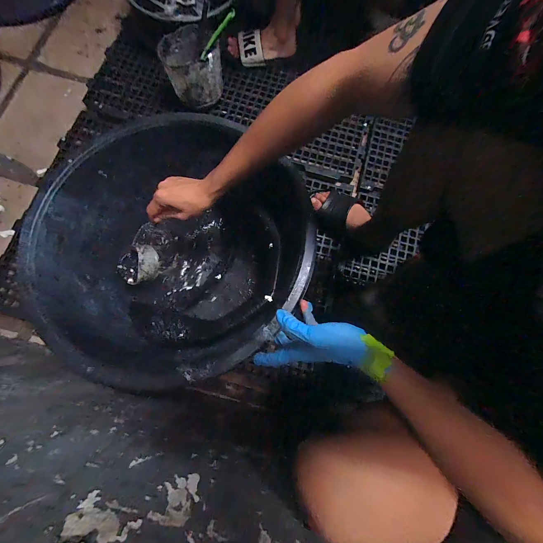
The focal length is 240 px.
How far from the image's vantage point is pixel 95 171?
0.527 meters

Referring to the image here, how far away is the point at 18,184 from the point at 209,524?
3.277 feet

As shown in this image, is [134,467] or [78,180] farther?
[78,180]

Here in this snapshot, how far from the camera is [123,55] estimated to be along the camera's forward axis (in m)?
0.807

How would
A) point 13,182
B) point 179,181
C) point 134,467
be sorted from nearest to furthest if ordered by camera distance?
point 134,467, point 179,181, point 13,182

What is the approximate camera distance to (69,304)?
0.475 meters

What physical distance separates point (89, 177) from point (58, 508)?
21.69 inches

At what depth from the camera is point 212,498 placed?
0.972ft

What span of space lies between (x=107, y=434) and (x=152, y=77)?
1007mm

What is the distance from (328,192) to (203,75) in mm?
482

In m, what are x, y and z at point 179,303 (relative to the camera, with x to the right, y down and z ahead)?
(-0.239, 0.083, 0.631)

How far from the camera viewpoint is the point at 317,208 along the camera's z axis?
0.687 metres

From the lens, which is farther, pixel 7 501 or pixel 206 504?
pixel 206 504

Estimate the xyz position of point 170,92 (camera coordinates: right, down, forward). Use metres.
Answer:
(-0.337, -0.597, 0.813)

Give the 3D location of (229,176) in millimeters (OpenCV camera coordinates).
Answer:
(-68, -155, 398)

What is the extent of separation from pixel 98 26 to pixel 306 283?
1.246 m

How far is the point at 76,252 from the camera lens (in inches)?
20.59

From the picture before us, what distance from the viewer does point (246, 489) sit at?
1.070ft

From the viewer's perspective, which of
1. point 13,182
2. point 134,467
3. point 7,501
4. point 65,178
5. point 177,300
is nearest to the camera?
point 7,501

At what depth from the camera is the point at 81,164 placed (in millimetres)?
505

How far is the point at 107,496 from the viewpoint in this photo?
257 millimetres

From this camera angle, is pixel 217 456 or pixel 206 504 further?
pixel 217 456

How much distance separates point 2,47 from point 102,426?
4.086ft
